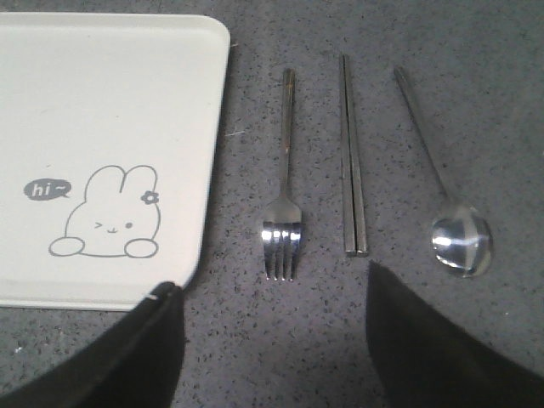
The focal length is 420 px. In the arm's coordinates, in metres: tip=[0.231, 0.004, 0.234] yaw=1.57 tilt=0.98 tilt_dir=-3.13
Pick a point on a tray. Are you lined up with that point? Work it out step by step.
Tray: pixel (110, 97)
Where the gripper would land, going straight down: (285, 395)
Error right in the image ≈ -0.132 m
Error up in the image ≈ 0.216 m
Image right, in the arm's axes = (cos(yaw), sin(yaw)) = (cos(1.57), sin(1.57)) = (0.001, 1.000)
Image up, in the arm's axes = (-sin(yaw), cos(yaw)) = (-1.000, 0.001)
Move = error right · image right + error up · image up = -0.132 · (0.001, 1.000) + 0.216 · (-1.000, 0.001) = (-0.216, -0.132) m
Target = tip + move = (0.231, 0.004) + (-0.216, -0.132) = (0.015, -0.128) m
Length of the move = √((-0.216)² + (-0.132)²) = 0.253 m
Lined up (within 0.02 m)? 0.253 ≥ 0.02, so no
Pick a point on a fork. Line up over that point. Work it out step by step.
Fork: pixel (282, 223)
Where the gripper would land, going straight down: (285, 395)
Error right in the image ≈ 0.001 m
Error up in the image ≈ 0.099 m
Image right, in the arm's axes = (cos(yaw), sin(yaw)) = (cos(1.57), sin(1.57)) = (0.001, 1.000)
Image up, in the arm's axes = (-sin(yaw), cos(yaw)) = (-1.000, 0.001)
Move = error right · image right + error up · image up = 0.001 · (0.001, 1.000) + 0.099 · (-1.000, 0.001) = (-0.099, 0.001) m
Target = tip + move = (0.231, 0.004) + (-0.099, 0.001) = (0.132, 0.005) m
Length of the move = √((-0.099)² + 0.001²) = 0.099 m
Already lined up (within 0.02 m)? 0.099 ≥ 0.02, so no
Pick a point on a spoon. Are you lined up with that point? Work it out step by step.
Spoon: pixel (461, 241)
Where the gripper would land, going straight down: (285, 395)
Error right in the image ≈ 0.112 m
Error up in the image ≈ 0.085 m
Image right, in the arm's axes = (cos(yaw), sin(yaw)) = (cos(1.57), sin(1.57)) = (0.001, 1.000)
Image up, in the arm's axes = (-sin(yaw), cos(yaw)) = (-1.000, 0.001)
Move = error right · image right + error up · image up = 0.112 · (0.001, 1.000) + 0.085 · (-1.000, 0.001) = (-0.085, 0.112) m
Target = tip + move = (0.231, 0.004) + (-0.085, 0.112) = (0.146, 0.116) m
Length of the move = √((-0.085)² + 0.112²) = 0.141 m
Lined up (within 0.02 m)? 0.141 ≥ 0.02, so no
